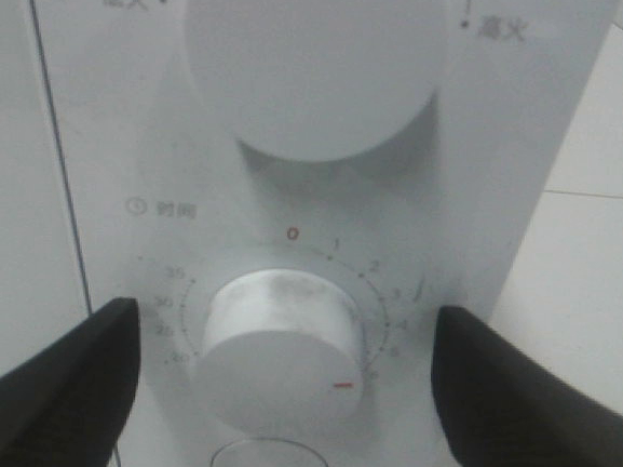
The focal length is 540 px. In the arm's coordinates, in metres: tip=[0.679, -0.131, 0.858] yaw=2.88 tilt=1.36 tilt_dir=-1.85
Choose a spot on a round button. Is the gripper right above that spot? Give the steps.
Round button: at (316, 56)
Going straight down, the gripper lands at: (295, 340)
Offset right in the picture ≈ -0.003 m
Offset up in the picture ≈ -0.011 m (measured in the arm's xy plane; from this camera angle, the point appears above the landing spot)
Picture right, in the arm's axes = (cos(yaw), sin(yaw)) = (cos(2.88), sin(2.88)) = (-0.966, 0.259)
Picture up, in the arm's axes = (-sin(yaw), cos(yaw)) = (-0.259, -0.966)
Move = offset right · picture right + offset up · picture up = -0.003 · (-0.966, 0.259) + (-0.011) · (-0.259, -0.966) = (0.006, 0.010) m
Goal = tip + move = (0.679, -0.131) + (0.006, 0.010) = (0.685, -0.121) m
Length of the move = √(0.006² + 0.010²) = 0.012 m
Lined up (within 0.02 m)? 0.012 < 0.02, so yes
